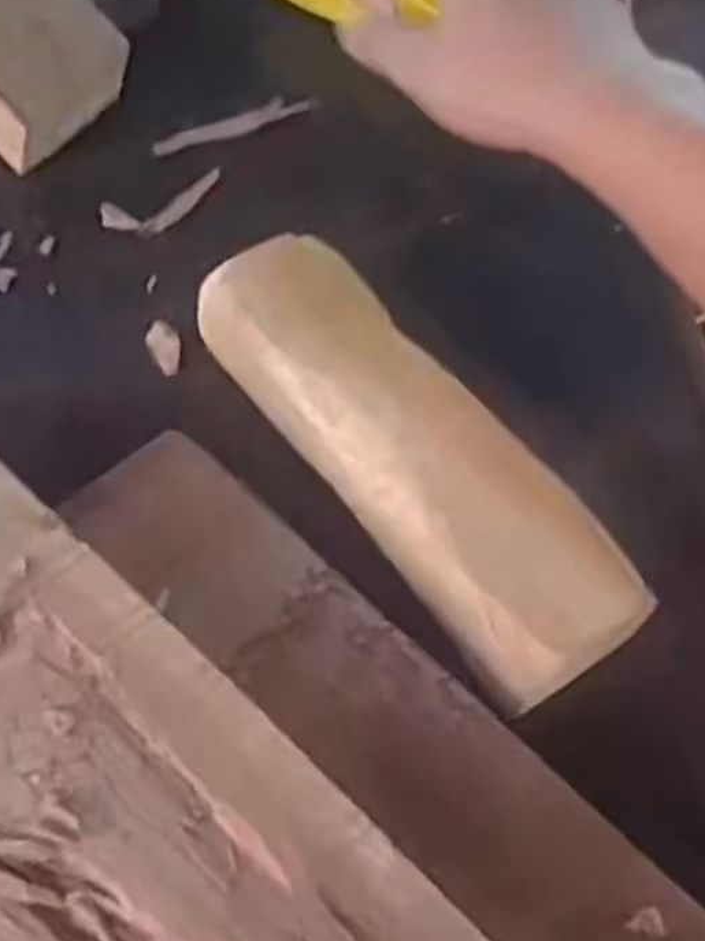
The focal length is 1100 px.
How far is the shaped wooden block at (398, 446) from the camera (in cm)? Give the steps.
Edge pixels: (244, 250), (589, 670)
Real span ≈ 17.7 cm
Span in pixels = √((589 − 244)² + (670 − 250)²) = 544 px
Distance from the camera = focal length × real span ÷ span in pixels = 1100 × 17.7 ÷ 544 = 35.8 cm
